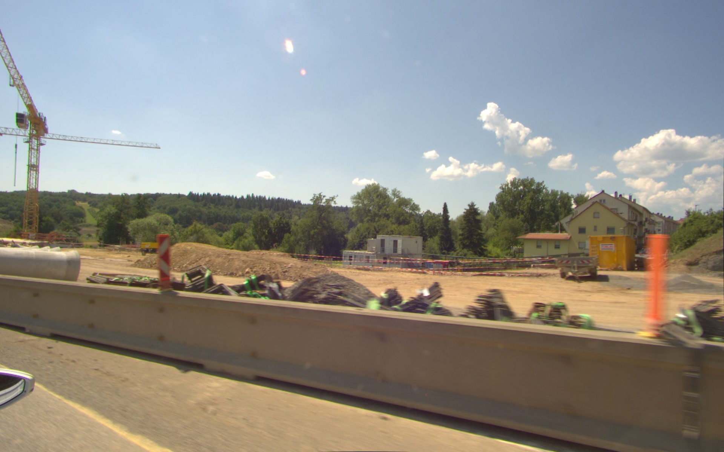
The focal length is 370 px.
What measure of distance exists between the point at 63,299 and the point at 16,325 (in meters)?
1.46

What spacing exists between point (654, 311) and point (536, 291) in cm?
496

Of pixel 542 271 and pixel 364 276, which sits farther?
pixel 542 271

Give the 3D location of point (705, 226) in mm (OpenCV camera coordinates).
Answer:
(50384, -874, 54393)

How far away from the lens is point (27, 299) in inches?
233

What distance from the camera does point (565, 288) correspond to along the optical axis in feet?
55.0

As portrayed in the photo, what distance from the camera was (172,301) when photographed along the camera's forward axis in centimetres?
448

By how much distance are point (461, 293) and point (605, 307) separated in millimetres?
5234

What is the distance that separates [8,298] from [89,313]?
2.43m

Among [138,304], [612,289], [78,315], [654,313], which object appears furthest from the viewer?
[612,289]

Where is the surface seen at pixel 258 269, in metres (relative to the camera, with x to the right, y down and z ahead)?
(-5.99, 2.05, 21.44)

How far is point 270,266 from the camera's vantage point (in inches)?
845

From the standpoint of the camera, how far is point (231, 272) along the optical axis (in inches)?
852

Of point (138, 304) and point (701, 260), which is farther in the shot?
point (701, 260)

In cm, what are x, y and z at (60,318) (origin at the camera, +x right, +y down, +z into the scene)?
(-459, 125, 563)

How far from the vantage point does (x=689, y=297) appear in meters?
14.0

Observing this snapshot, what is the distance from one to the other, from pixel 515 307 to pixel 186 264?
20.7 m

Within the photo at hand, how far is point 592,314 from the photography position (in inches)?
428

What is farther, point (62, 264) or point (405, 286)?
point (405, 286)

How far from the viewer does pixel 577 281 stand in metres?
19.4

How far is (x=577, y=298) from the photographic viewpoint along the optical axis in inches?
579

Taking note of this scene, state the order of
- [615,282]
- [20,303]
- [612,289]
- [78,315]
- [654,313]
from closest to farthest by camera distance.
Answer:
[78,315], [20,303], [654,313], [612,289], [615,282]

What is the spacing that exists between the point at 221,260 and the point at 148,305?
64.4ft
